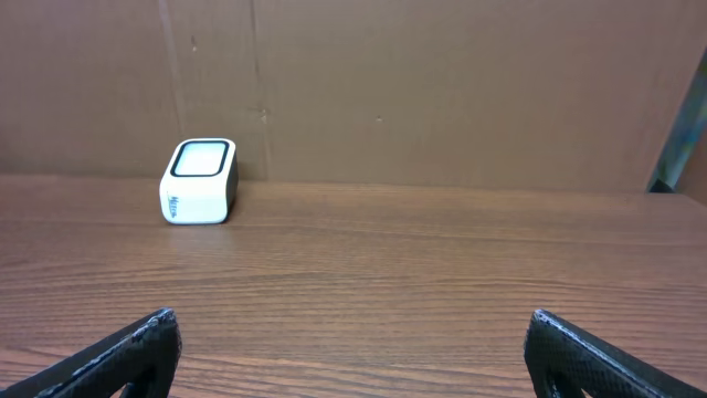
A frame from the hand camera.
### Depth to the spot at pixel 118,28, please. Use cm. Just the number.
55.3

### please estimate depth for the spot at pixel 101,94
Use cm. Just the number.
60.0

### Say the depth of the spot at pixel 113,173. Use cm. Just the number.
66.3

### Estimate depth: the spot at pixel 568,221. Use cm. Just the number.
52.9

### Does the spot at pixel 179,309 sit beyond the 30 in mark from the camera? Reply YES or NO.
NO

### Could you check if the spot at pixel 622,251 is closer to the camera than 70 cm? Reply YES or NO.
YES

